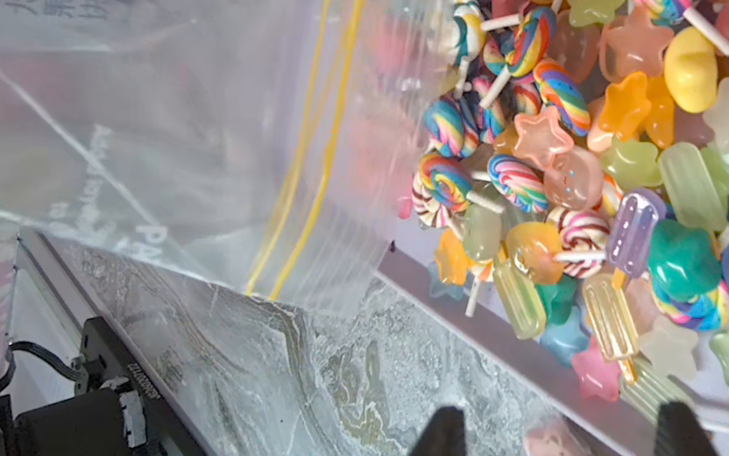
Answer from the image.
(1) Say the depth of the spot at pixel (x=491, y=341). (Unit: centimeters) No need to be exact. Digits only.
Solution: 25
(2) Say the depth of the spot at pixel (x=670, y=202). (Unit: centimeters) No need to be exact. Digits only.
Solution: 17
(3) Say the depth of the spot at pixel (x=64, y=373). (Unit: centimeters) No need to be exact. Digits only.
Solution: 63
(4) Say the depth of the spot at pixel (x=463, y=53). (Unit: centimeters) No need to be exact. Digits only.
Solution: 21
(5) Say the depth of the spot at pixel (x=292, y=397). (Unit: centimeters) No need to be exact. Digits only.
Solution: 39
